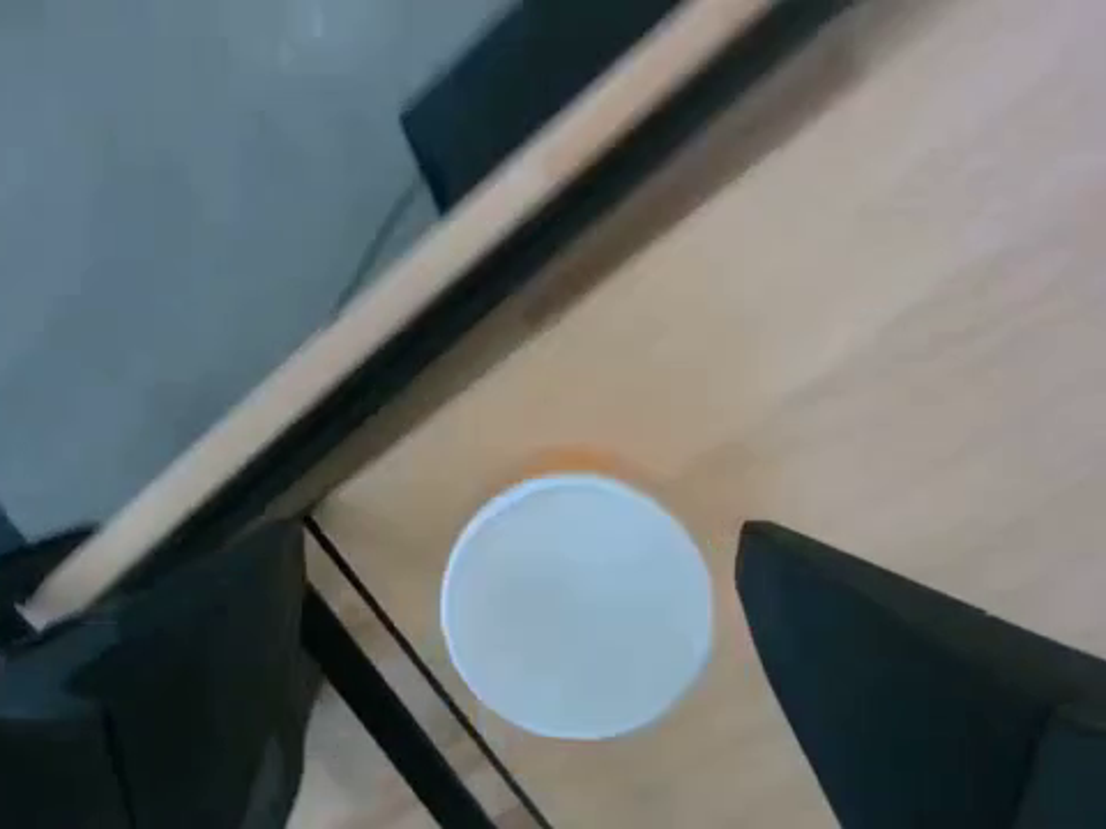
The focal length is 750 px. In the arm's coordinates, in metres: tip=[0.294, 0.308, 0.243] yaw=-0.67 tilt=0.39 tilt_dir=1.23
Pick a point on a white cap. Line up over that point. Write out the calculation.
White cap: at (577, 604)
Where the gripper would land: (529, 537)
Error right in the picture ≈ 0.008 m
Error up in the picture ≈ -0.012 m
Picture right, in the arm's axes = (cos(yaw), sin(yaw)) = (cos(-0.67), sin(-0.67)) = (0.784, -0.621)
Picture up, in the arm's axes = (-sin(yaw), cos(yaw)) = (0.621, 0.784)
Move = error right * picture right + error up * picture up = 0.008 * (0.784, -0.621) + (-0.012) * (0.621, 0.784) = (-0.001, -0.014) m
Target = tip + move = (0.294, 0.308) + (-0.001, -0.014) = (0.293, 0.294) m
Length of the move = sqrt((-0.001)^2 + (-0.014)^2) = 0.014 m
Lined up before the move (within 0.02 m)? 0.014 < 0.02, so yes
